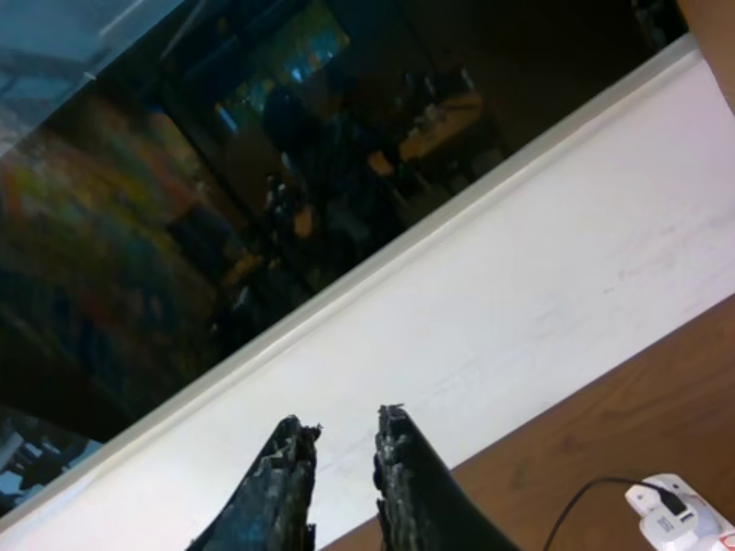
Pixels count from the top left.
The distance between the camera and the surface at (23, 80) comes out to 87.4 centimeters.
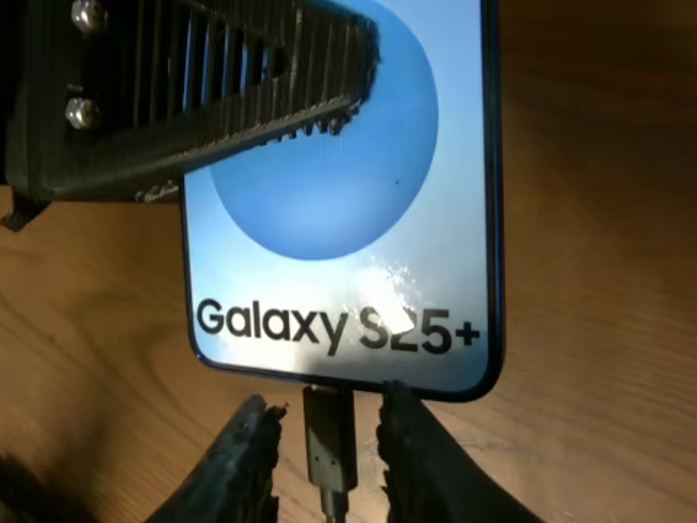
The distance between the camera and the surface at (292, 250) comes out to 9.9 centimeters.
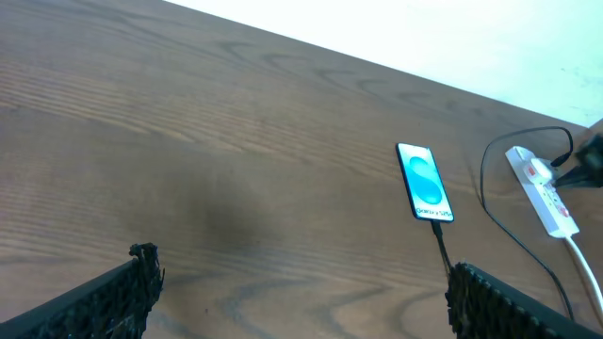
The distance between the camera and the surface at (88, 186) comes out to 35.2 centimeters.
